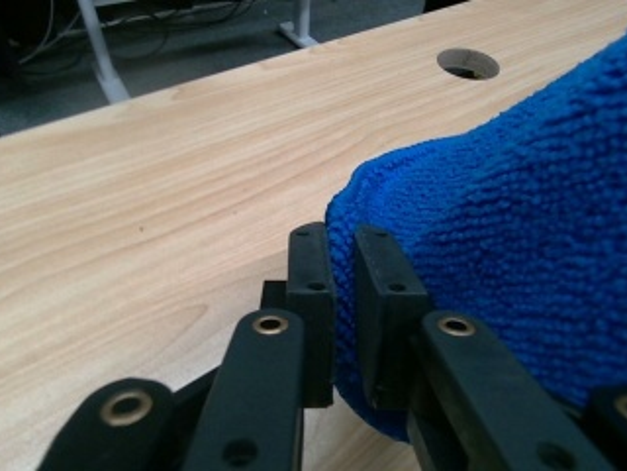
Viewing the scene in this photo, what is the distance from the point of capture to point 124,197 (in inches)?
9.00

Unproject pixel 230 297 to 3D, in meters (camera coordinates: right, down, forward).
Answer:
(-0.038, 0.028, 0.194)

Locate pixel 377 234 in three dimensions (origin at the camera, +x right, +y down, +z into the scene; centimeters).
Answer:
(1.5, 0.0, 10.5)

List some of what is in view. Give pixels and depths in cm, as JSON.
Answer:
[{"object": "cloth", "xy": [565, 226], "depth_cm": 10.2}]

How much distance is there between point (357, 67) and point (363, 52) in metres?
0.025

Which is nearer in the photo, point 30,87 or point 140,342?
point 140,342

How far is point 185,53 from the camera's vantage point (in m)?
1.574

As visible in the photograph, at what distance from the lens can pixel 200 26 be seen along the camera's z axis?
1.726 m

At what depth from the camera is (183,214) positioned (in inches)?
8.79

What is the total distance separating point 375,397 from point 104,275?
159 mm

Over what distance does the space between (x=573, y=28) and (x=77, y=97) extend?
1413 mm

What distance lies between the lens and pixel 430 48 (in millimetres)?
359

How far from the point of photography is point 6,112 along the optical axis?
1278 mm

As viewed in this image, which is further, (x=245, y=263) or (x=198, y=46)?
(x=198, y=46)

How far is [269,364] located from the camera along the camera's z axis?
6.2 cm

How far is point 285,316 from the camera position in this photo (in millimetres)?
72

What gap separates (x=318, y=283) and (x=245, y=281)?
0.403 ft

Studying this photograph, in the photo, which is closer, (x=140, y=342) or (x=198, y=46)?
(x=140, y=342)
